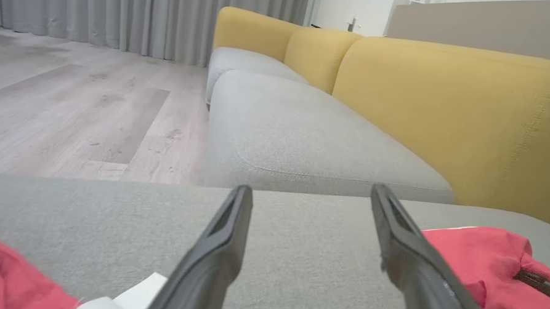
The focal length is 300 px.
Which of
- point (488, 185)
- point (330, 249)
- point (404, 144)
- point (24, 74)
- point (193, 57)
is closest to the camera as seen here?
point (330, 249)

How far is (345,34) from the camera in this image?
170.1 centimetres

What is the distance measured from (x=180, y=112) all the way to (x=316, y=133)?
1261 millimetres

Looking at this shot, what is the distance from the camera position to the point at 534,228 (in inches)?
18.53

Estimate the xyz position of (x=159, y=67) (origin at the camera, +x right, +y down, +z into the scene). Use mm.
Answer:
(-1026, -777, 2856)

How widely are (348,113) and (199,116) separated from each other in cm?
100.3

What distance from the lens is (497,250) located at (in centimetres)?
25.7

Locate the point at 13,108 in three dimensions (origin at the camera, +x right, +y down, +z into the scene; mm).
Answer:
(-1108, -194, 1375)

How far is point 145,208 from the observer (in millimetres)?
301

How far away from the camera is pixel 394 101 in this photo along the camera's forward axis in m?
1.067

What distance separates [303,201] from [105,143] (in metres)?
1.119

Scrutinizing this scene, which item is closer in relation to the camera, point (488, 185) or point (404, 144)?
point (488, 185)

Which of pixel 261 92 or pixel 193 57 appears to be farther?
pixel 193 57

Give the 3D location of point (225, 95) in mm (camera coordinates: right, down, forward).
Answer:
(-167, -201, 1063)

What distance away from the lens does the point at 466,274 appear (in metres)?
0.223

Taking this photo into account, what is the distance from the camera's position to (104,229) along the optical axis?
0.262 metres

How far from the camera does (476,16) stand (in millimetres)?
1139

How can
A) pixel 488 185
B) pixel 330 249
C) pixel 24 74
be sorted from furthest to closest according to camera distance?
1. pixel 24 74
2. pixel 488 185
3. pixel 330 249

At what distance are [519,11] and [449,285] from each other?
51.89 inches

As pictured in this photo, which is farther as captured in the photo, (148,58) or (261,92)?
(148,58)

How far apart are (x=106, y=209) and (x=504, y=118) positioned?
2.565 ft

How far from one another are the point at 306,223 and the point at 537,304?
0.689ft

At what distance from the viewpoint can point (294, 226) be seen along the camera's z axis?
0.316 meters
